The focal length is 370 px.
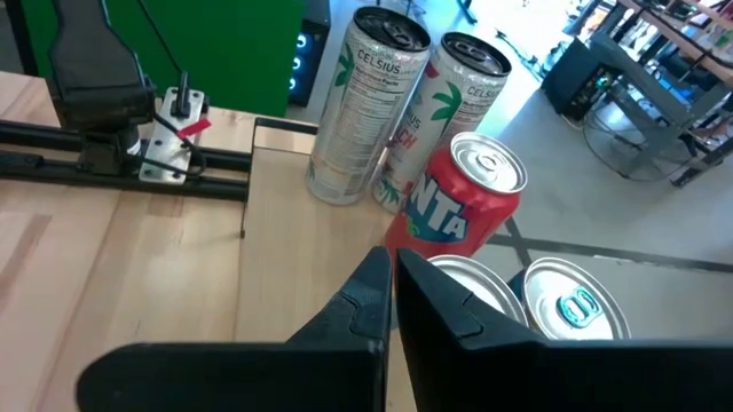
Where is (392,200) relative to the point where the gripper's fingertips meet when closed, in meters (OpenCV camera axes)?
(0.015, -0.020, 0.229)

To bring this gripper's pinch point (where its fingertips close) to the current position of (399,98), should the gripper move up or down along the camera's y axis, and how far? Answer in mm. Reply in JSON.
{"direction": "up", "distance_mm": 89}

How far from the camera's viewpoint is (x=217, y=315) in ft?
1.26

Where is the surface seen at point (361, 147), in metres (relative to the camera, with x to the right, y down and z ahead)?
(-0.002, -0.042, 0.281)

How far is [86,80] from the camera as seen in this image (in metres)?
0.34

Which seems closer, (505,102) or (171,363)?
(171,363)

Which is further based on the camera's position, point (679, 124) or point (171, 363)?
point (679, 124)

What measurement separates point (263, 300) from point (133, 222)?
0.844ft

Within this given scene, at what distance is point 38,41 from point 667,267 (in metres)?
3.09

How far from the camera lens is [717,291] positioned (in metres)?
2.09

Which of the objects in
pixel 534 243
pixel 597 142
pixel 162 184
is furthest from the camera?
pixel 597 142

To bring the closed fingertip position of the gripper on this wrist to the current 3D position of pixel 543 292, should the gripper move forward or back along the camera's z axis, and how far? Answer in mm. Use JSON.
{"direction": "forward", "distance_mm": 51}

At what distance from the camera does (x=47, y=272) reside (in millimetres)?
361

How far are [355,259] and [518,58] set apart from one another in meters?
3.83

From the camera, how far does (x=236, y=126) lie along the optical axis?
0.57 metres

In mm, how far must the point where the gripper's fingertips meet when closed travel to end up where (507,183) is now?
147

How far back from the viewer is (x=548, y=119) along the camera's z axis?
9.548ft

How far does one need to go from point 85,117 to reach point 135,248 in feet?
0.47

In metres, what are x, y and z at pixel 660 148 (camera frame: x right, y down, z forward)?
(2.094, -0.382, 2.603)

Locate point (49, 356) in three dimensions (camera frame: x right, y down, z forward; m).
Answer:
(-0.272, 0.134, 0.319)

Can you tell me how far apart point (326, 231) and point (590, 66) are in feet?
10.52

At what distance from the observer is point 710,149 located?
274.5cm

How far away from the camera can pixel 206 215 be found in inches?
18.00

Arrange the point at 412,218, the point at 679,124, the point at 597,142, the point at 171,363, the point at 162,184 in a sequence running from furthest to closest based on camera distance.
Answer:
the point at 597,142
the point at 679,124
the point at 162,184
the point at 412,218
the point at 171,363

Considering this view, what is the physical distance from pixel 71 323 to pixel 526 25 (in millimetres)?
4485

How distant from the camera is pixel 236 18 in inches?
49.21

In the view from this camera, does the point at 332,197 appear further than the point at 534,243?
No
